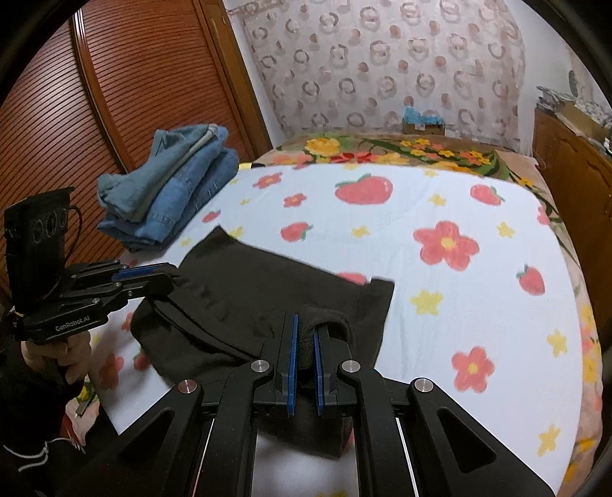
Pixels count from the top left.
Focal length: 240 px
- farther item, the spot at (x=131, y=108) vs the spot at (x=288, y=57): The spot at (x=288, y=57)
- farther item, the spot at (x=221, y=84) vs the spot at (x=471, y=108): The spot at (x=471, y=108)
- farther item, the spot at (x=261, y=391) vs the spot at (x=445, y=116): The spot at (x=445, y=116)
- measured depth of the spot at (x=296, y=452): 5.2 in
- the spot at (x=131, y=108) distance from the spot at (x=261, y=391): 40.0 in
